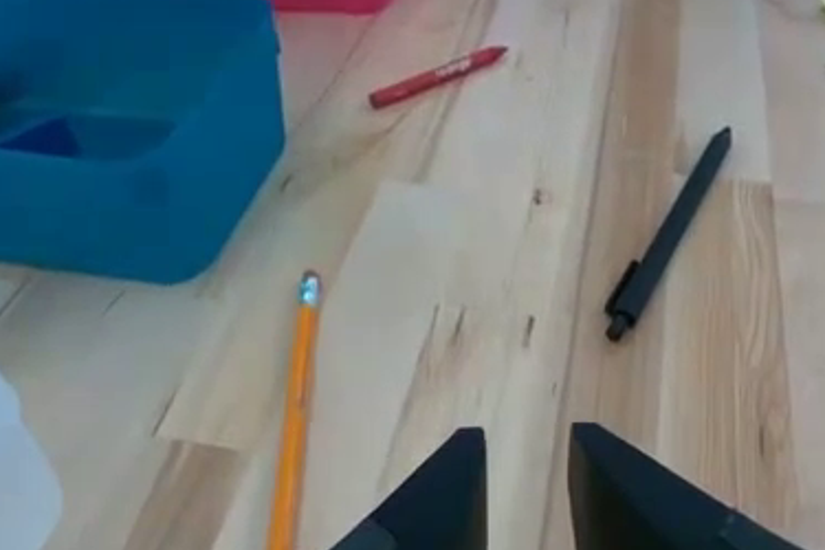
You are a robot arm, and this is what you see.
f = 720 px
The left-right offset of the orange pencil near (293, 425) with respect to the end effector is 6.6 centimetres left.
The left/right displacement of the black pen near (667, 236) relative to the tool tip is 7.4 centimetres right.
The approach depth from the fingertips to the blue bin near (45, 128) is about 25.2 centimetres.
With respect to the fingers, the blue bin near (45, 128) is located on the left.
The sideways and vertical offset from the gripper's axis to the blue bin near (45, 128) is 20.8 centimetres left and 3.2 centimetres up.
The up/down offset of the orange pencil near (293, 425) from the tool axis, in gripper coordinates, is 5.7 centimetres down.
